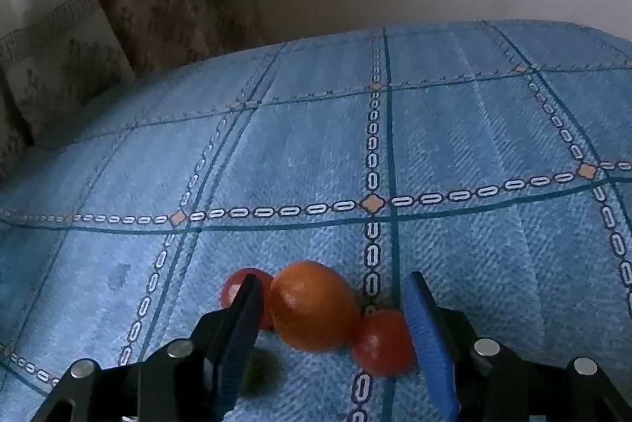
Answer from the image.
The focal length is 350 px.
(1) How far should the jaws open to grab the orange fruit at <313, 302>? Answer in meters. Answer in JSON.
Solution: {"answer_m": 0.031}
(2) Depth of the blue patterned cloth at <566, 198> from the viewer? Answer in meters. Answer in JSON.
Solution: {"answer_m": 0.155}
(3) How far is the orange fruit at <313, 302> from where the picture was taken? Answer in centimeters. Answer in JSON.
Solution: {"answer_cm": 11.6}
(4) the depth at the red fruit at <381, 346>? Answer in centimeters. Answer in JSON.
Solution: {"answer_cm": 11.6}
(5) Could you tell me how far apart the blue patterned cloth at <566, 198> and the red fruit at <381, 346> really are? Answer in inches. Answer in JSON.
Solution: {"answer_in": 4.9}
